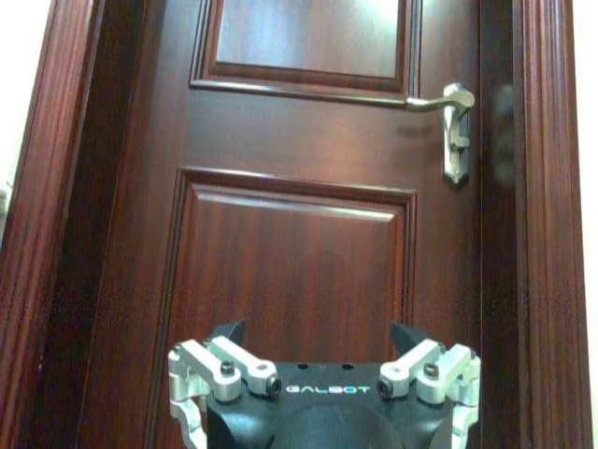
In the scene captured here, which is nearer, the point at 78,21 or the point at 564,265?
the point at 564,265

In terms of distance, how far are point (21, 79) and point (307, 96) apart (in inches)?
17.96

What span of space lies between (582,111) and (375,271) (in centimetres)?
36.2

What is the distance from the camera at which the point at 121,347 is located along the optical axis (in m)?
0.517

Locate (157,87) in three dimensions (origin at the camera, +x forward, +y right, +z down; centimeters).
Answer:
(58.4, -28.3, -20.4)

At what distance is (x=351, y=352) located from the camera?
514 millimetres

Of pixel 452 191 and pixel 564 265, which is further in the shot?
pixel 452 191

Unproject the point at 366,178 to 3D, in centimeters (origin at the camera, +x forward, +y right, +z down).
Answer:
(55.2, 11.6, -6.8)

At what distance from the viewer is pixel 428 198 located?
21.45 inches

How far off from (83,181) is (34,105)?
105 mm

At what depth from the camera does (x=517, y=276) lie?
0.431 m

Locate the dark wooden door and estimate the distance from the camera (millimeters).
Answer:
[299,253], 538 millimeters

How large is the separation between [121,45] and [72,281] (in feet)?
1.057

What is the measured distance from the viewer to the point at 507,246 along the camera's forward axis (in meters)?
0.457

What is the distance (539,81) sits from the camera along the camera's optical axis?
0.452m

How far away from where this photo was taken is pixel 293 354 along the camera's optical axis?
0.514m

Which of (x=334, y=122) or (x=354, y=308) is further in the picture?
(x=334, y=122)

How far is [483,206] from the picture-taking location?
1.737 ft
